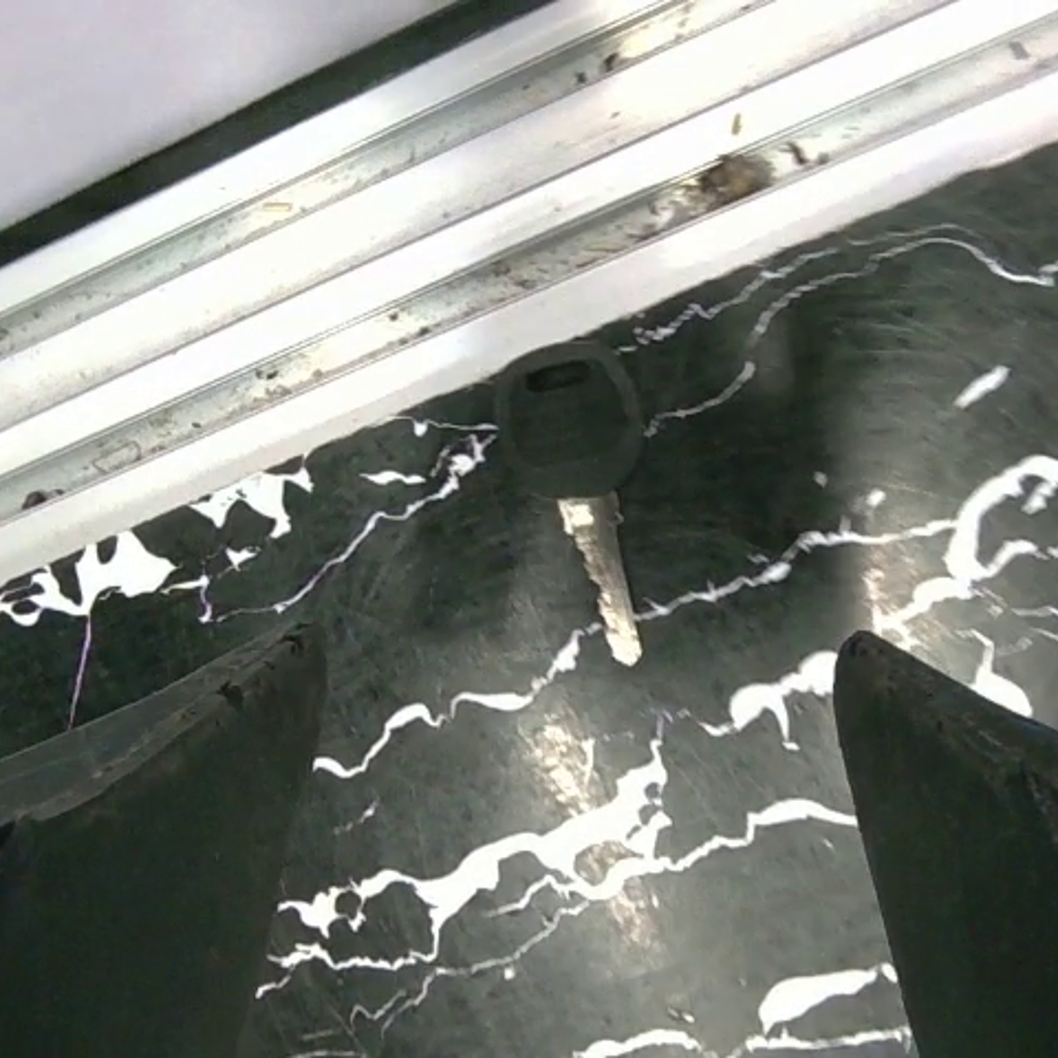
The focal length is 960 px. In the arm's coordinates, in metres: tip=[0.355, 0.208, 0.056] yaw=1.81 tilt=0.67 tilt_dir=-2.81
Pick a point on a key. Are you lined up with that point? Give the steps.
Key: pixel (580, 474)
Where the gripper would land if lowered straight down: (591, 587)
Error right in the image ≈ -0.002 m
Error up in the image ≈ 0.023 m
Image right, in the arm's axes = (cos(yaw), sin(yaw)) = (cos(1.81), sin(1.81)) = (-0.237, 0.972)
Image up, in the arm's axes = (-sin(yaw), cos(yaw)) = (-0.972, -0.237)
Move = error right × image right + error up × image up = -0.002 × (-0.237, 0.972) + 0.023 × (-0.972, -0.237) = (-0.022, -0.007) m
New position = tip + move = (0.355, 0.208) + (-0.022, -0.007) = (0.333, 0.201) m
Length of the move = √((-0.022)² + (-0.007)²) = 0.023 m
Lined up (within 0.02 m)? 0.023 ≥ 0.02, so no
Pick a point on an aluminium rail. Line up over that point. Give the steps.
Aluminium rail: pixel (333, 265)
Where the gripper would land if lowered straight down: (591, 587)
Error right in the image ≈ -0.051 m
Error up in the image ≈ 0.062 m
Image right, in the arm's axes = (cos(yaw), sin(yaw)) = (cos(1.81), sin(1.81)) = (-0.237, 0.972)
Image up, in the arm's axes = (-sin(yaw), cos(yaw)) = (-0.972, -0.237)
Move = error right × image right + error up × image up = -0.051 × (-0.237, 0.972) + 0.062 × (-0.972, -0.237) = (-0.048, -0.064) m
New position = tip + move = (0.355, 0.208) + (-0.048, -0.064) = (0.307, 0.144) m
Length of the move = √((-0.048)² + (-0.064)²) = 0.080 m
Lined up to begin with (within 0.02 m)? 0.080 ≥ 0.02, so no
